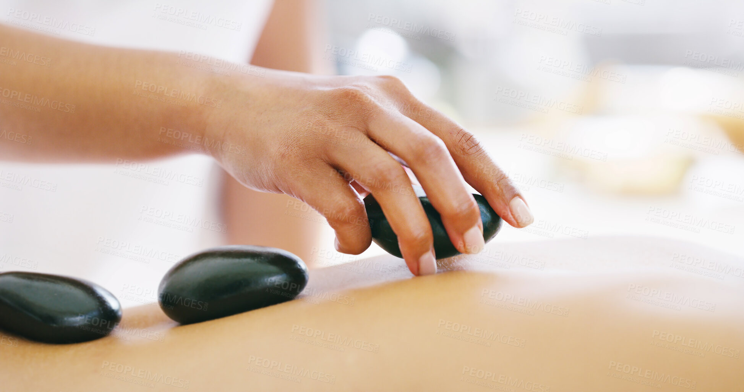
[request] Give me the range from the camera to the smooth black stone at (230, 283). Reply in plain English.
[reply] It's about 12.5 inches away.
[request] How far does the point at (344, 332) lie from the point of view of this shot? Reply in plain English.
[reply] Approximately 11.2 inches.
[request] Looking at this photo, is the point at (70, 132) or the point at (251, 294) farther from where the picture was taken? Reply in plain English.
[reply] The farther one is the point at (70, 132).
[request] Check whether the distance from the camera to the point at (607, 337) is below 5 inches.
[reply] no
